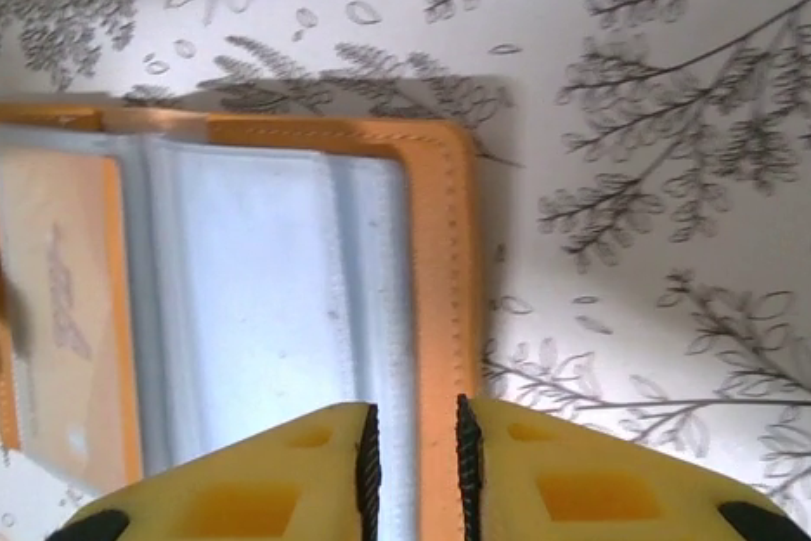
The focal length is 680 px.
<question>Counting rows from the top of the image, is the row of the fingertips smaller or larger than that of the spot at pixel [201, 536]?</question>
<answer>Smaller</answer>
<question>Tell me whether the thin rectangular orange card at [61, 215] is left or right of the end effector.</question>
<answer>Left</answer>
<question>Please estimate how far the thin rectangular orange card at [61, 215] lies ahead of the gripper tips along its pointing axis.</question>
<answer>3.0 inches</answer>
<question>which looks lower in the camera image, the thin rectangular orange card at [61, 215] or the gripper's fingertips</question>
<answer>The gripper's fingertips</answer>
